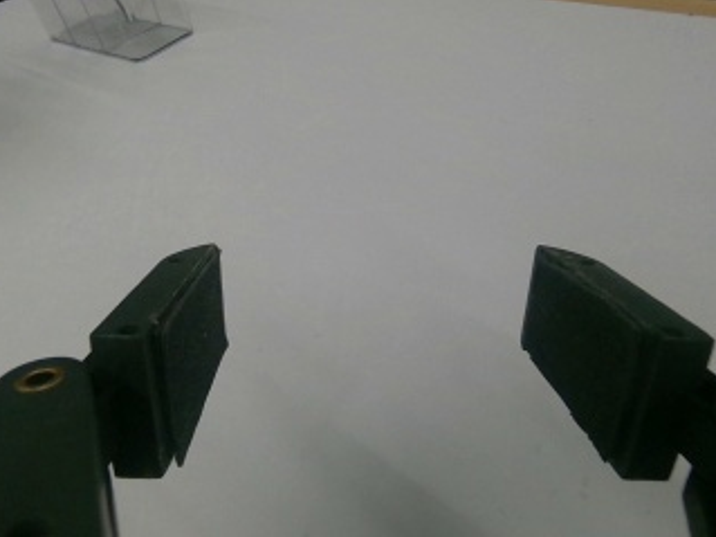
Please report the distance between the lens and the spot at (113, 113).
30.1 centimetres.

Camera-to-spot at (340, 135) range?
26.1 centimetres.

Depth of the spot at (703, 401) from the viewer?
7.3 centimetres.

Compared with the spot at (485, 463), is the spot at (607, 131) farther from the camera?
Yes.

